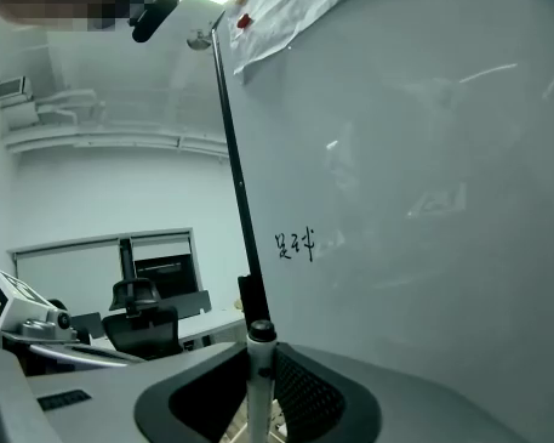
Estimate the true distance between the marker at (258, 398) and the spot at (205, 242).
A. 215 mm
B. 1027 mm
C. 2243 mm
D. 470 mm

C

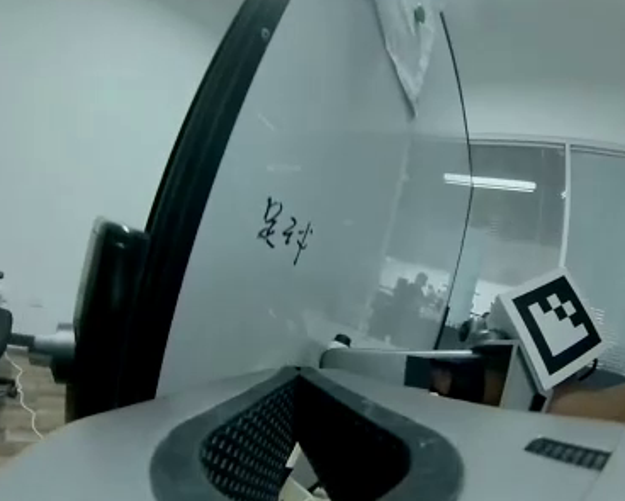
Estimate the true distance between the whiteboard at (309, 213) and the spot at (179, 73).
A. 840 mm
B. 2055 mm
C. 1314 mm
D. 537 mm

C

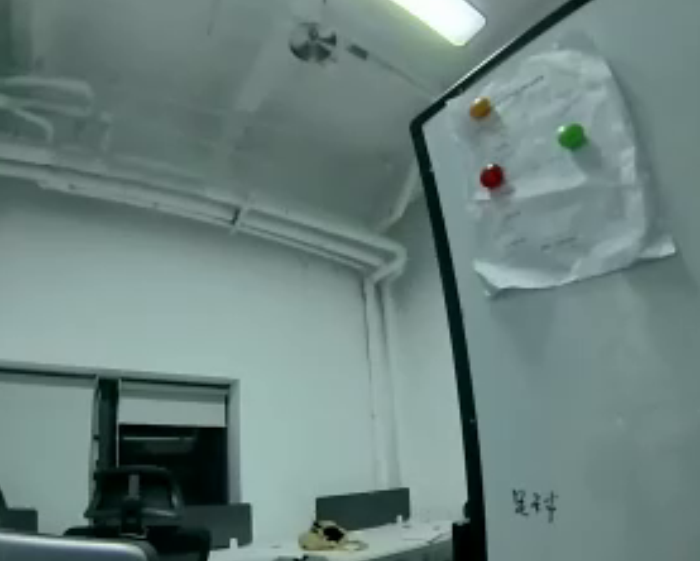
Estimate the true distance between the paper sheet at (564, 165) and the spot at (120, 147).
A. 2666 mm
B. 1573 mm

A

